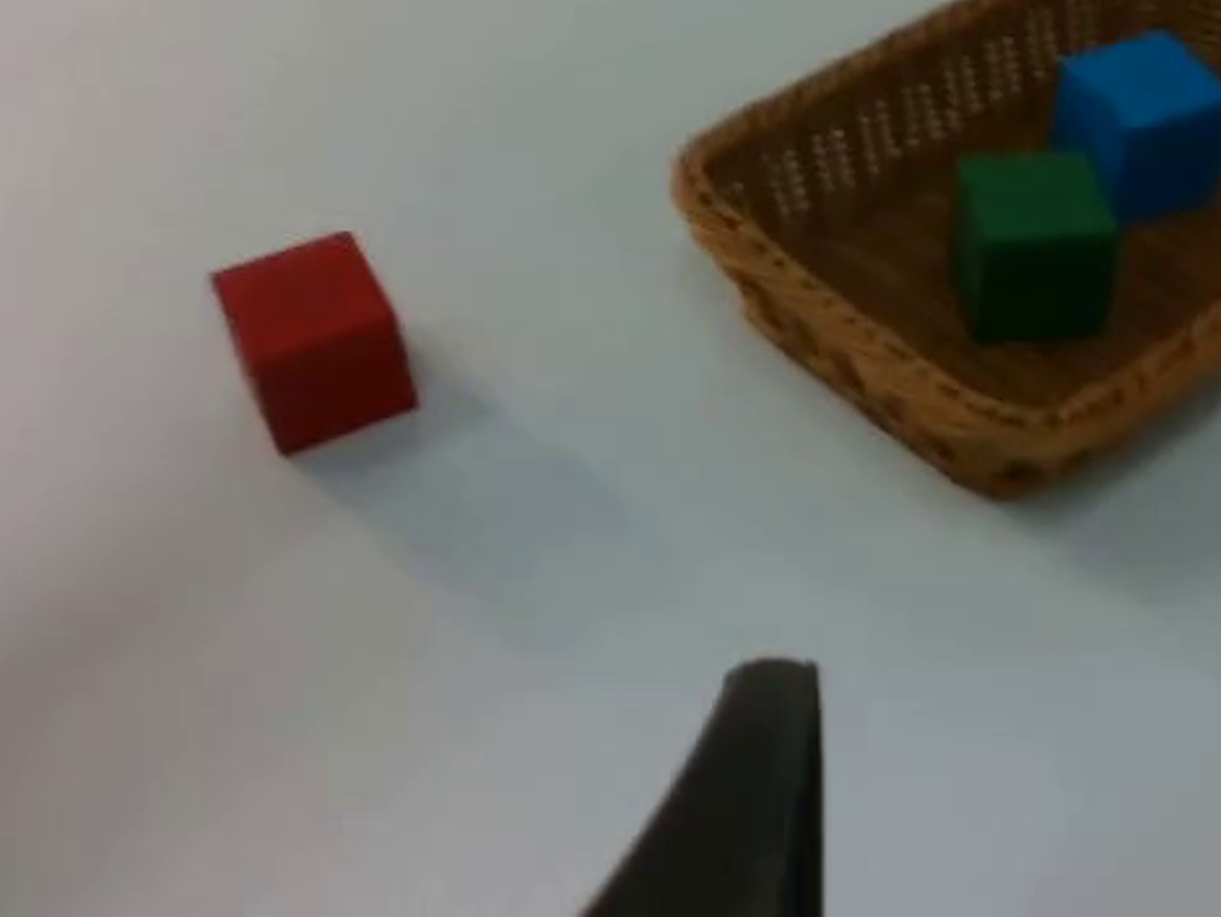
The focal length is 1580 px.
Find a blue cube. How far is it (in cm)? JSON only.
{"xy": [1146, 110], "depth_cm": 59.8}
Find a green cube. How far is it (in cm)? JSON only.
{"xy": [1037, 235], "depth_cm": 54.5}
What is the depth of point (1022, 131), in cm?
67.0
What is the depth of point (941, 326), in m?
0.59
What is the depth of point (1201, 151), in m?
0.61
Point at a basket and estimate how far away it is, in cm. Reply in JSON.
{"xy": [817, 190], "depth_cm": 61.4}
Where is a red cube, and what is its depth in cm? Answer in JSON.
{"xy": [310, 313], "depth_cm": 53.2}
